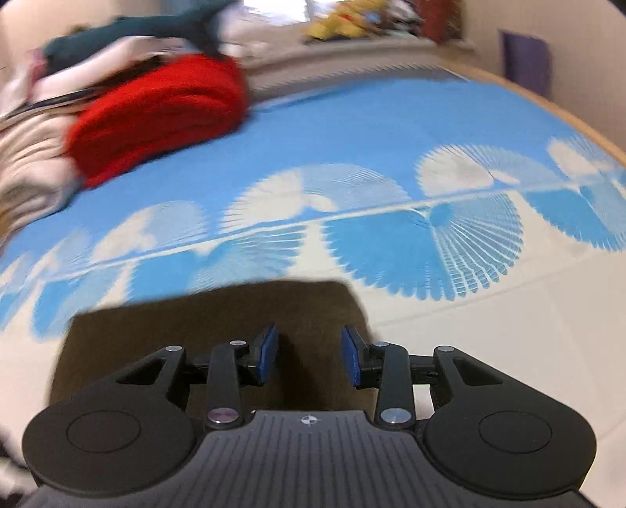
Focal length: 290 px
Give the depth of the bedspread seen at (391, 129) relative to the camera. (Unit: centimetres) Approximately 54.9 centimeters
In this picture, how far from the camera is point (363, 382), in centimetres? Approximately 9.0 centimeters
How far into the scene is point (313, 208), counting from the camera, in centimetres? Approximately 39.8 centimeters
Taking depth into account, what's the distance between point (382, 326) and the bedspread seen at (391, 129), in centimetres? Approximately 46.1 centimeters
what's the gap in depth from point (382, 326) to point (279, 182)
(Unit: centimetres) Approximately 21.4 centimeters
